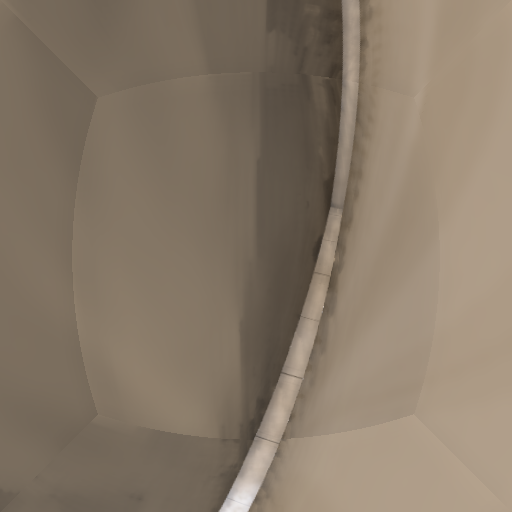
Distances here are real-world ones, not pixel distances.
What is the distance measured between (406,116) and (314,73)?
12.76 inches

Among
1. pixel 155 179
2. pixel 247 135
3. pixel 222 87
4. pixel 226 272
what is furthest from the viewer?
pixel 226 272

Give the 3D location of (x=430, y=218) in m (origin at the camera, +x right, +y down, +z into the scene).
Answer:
(0.057, -0.012, 0.061)

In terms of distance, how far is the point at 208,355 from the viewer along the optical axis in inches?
6.64

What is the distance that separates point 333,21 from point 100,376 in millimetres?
939

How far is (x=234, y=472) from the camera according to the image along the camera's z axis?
509mm

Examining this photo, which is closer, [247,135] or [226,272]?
[247,135]

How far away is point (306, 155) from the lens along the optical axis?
1.207ft

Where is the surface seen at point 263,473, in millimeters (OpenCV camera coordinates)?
(28, 823, 614)

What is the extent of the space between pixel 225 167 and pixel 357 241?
0.208 meters

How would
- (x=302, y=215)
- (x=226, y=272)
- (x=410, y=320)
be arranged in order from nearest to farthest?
(x=410, y=320) → (x=226, y=272) → (x=302, y=215)

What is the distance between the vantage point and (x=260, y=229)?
0.727 ft

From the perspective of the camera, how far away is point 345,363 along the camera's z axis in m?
0.146

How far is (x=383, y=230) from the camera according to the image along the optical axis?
133 millimetres

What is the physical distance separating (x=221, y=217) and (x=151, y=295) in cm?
6.8

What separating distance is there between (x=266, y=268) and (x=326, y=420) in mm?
180

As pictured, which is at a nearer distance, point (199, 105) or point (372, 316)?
point (199, 105)

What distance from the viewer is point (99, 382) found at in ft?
0.229

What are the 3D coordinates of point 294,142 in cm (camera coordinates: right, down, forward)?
(4.9, -14.6, 27.4)

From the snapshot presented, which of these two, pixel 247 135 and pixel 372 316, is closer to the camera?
pixel 372 316

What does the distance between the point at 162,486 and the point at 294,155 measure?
0.396m

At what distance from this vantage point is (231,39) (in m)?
0.093

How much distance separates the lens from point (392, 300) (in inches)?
3.39
